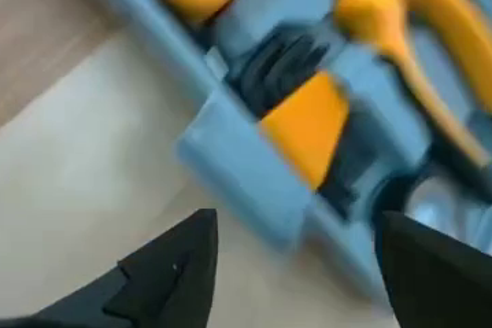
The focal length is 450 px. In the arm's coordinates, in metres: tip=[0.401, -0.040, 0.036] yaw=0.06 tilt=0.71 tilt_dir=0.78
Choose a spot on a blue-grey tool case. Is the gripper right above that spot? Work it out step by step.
Blue-grey tool case: pixel (373, 80)
Spot straight below the gripper: (273, 226)
Offset right in the image: about 0.041 m
Offset up in the image: about 0.047 m
Image right, in the arm's axes = (cos(yaw), sin(yaw)) = (cos(0.06), sin(0.06)) = (0.998, 0.060)
Image up, in the arm's axes = (-sin(yaw), cos(yaw)) = (-0.060, 0.998)
Move = offset right * image right + offset up * image up = 0.041 * (0.998, 0.060) + 0.047 * (-0.060, 0.998) = (0.038, 0.049) m
Goal = tip + move = (0.401, -0.040) + (0.038, 0.049) = (0.439, 0.009) m
Distance to move = sqrt(0.038^2 + 0.049^2) = 0.062 m
Lined up (within 0.02 m)? 0.062 >= 0.02, so no
